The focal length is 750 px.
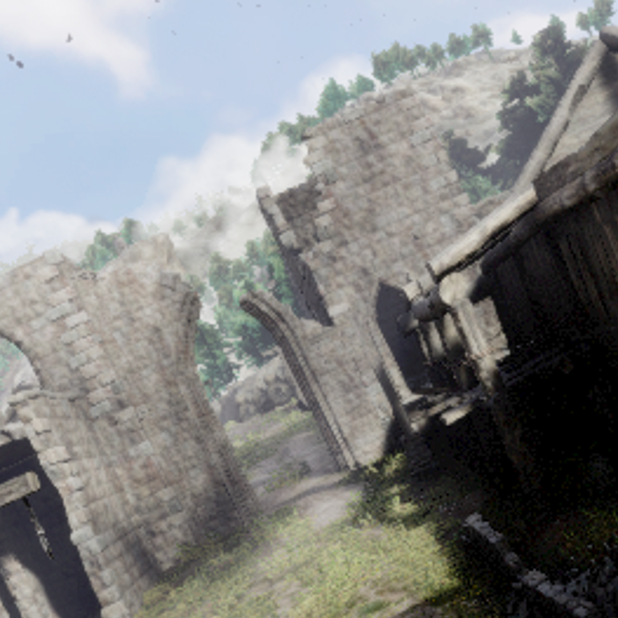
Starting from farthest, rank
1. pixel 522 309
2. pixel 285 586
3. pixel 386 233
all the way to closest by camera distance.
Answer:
pixel 386 233 > pixel 522 309 > pixel 285 586

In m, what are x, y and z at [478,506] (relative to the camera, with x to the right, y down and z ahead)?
(3.62, 4.22, 15.41)

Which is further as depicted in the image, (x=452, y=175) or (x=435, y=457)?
(x=452, y=175)

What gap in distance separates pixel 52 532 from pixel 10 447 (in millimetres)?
4636

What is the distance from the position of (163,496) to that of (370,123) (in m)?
14.2

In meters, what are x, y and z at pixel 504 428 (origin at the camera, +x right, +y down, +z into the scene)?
(3.60, 2.23, 13.43)

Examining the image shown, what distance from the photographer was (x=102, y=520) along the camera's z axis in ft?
66.6

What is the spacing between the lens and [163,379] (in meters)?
24.8

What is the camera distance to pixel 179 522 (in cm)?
2361

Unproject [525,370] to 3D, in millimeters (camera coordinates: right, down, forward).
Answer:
(4147, 1199, 14022)

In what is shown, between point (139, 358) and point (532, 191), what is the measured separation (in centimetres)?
1518

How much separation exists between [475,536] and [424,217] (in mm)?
15433

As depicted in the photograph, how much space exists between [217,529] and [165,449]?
3080 millimetres

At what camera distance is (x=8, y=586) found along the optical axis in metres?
21.5

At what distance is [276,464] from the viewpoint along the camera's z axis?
32.5 metres

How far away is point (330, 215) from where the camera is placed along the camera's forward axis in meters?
25.8

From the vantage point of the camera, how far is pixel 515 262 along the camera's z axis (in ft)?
52.4

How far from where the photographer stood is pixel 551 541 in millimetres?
11889

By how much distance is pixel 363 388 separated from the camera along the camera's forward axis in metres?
24.9

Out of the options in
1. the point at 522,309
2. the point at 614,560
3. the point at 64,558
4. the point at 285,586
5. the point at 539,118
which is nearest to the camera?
the point at 614,560

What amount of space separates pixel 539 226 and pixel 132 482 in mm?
15700

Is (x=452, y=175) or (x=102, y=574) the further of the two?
(x=452, y=175)

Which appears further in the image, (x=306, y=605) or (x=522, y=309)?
(x=522, y=309)
